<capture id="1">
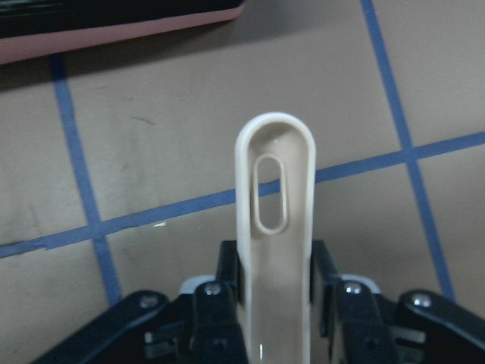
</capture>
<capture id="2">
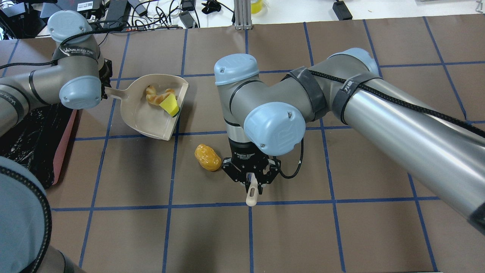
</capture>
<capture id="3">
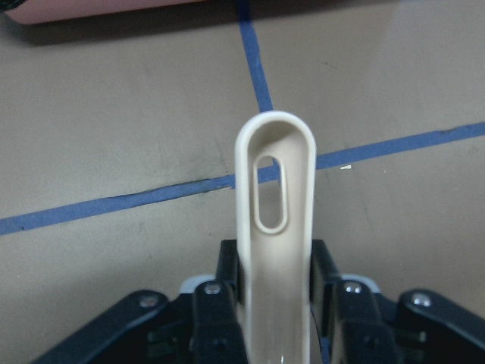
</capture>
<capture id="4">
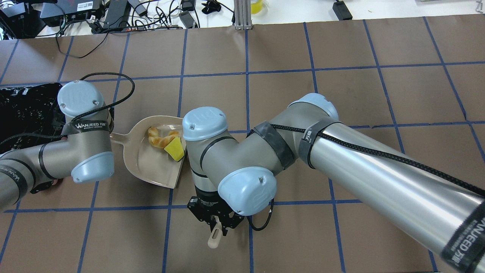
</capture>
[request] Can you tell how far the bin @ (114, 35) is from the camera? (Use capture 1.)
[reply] 22.6 cm
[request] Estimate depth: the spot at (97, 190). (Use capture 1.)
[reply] 25.1 cm
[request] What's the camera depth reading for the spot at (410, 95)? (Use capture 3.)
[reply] 26.1 cm
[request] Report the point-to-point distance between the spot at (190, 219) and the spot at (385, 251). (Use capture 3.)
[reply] 13.3 cm
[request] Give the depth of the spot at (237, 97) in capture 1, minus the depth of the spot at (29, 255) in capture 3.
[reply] 4.2 cm
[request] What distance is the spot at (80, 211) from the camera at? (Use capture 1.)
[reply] 24.9 cm
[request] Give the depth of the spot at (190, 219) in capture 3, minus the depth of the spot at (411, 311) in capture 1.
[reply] 13.1 cm
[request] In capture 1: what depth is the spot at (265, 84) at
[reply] 26.5 cm
